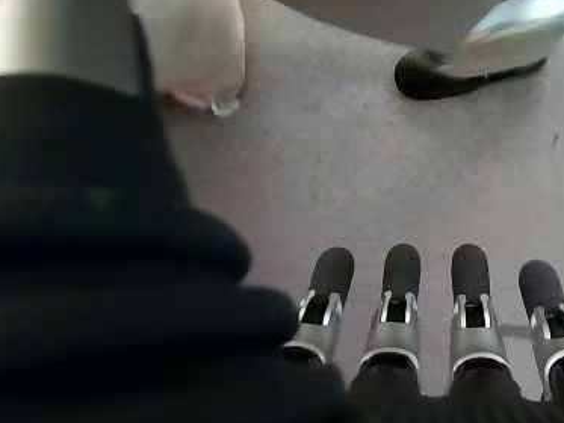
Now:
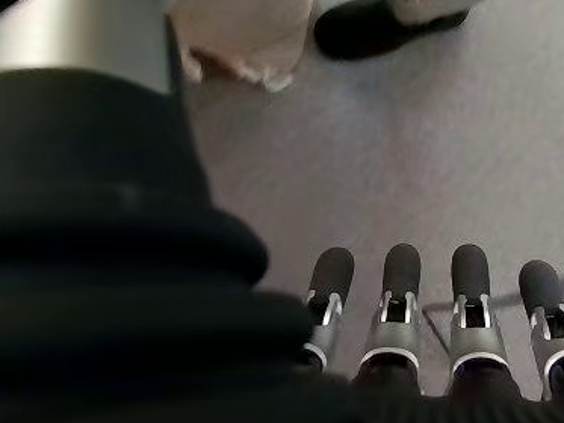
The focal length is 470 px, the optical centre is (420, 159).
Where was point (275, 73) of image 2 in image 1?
[221, 100]
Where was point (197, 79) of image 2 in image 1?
hidden
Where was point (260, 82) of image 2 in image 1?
[209, 108]
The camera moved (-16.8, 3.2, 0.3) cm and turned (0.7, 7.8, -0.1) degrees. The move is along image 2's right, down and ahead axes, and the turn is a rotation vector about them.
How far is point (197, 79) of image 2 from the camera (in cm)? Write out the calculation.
In image 1: hidden, so can't triangulate
Estimated depth ≈ 60.4 cm
